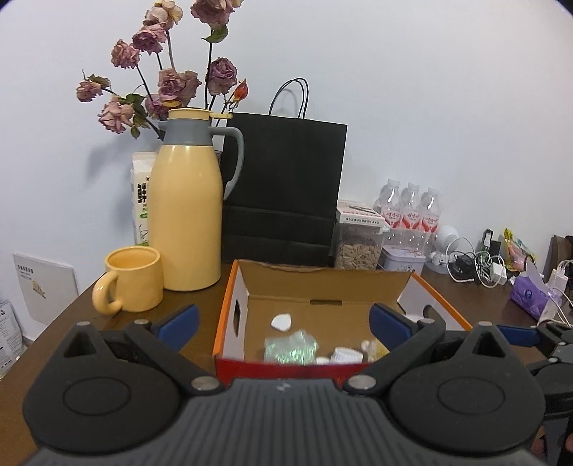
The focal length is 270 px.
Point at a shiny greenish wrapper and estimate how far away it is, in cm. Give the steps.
Pixel: (291, 347)
Endpoints: (264, 345), (318, 348)
Size in the image = √((318 − 264)² + (348 − 345)²) = 54 px
True size ≈ 5.8 cm
Distance from the camera = focal length × true size ÷ size in the image = 270 × 5.8 ÷ 54 = 29.0 cm
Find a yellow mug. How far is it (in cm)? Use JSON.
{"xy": [134, 280], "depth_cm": 34.7}
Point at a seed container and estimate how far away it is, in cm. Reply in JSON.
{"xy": [358, 244], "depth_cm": 57.2}
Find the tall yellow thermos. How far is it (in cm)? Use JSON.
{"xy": [186, 212], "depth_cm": 40.6}
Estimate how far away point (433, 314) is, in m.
0.374
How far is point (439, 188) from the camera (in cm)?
66.3
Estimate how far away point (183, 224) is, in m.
0.410
